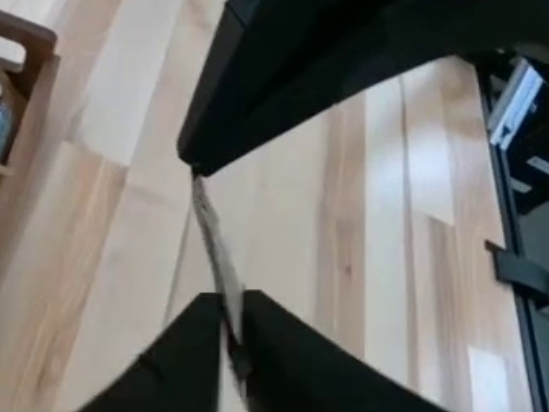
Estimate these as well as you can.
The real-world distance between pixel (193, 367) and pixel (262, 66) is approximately 6.7 centimeters.
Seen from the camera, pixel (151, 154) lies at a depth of 33.9 centimeters.
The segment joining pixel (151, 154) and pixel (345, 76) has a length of 24.1 centimeters.
